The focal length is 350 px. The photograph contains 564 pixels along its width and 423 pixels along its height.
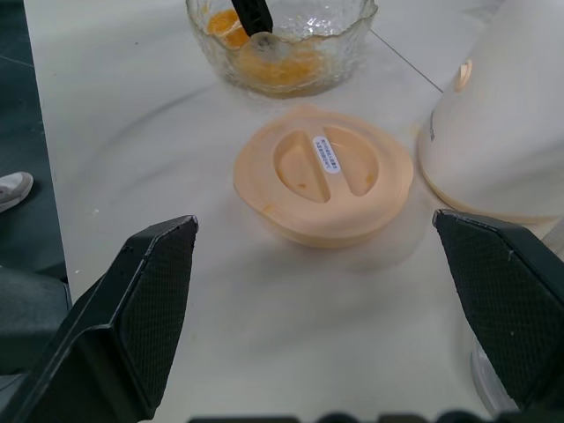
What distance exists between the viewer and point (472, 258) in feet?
0.272

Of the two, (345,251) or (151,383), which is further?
(345,251)

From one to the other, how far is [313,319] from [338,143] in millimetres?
146

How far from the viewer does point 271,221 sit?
0.247 metres

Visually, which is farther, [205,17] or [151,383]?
[205,17]

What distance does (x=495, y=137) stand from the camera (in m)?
0.227

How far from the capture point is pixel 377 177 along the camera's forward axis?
0.266 m

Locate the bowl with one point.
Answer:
(282,26)

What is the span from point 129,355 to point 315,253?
195 millimetres

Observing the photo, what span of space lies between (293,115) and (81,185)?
182 mm

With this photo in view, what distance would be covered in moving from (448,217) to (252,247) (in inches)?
6.60

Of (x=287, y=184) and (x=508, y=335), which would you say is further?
(x=287, y=184)

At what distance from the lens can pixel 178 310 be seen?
0.274 ft

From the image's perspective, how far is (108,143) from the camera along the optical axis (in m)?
0.300

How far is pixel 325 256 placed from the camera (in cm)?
24.6

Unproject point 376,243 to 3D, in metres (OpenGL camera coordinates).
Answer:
(0.072, -0.024, -0.255)

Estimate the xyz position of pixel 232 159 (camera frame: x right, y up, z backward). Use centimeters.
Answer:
(-4.0, 4.3, -29.6)

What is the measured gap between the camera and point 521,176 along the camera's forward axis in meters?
0.236
